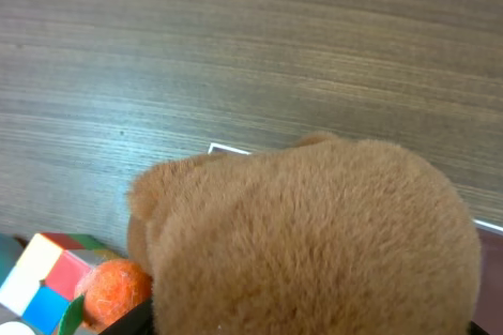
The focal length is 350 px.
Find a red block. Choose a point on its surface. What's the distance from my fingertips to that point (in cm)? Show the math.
Where the fingertips would meet: at (295, 295), depth ~ 9.5 cm
Red block: at (70, 270), depth ~ 22.5 cm
Forward = object depth - fingertip depth = 22.5 - 9.5 = 13.0 cm
Right of the fingertips ~ -14.8 cm
Down from the fingertips ~ 3.2 cm
Straight-line distance = sqrt(forward**2 + right**2 + down**2) = sqrt(13.0**2 + (-14.8)**2 + 3.2**2) = 20.0 cm
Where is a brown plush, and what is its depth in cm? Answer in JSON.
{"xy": [305, 245], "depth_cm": 6.3}
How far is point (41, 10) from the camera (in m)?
0.335
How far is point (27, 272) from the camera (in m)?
0.227
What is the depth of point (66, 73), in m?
0.317
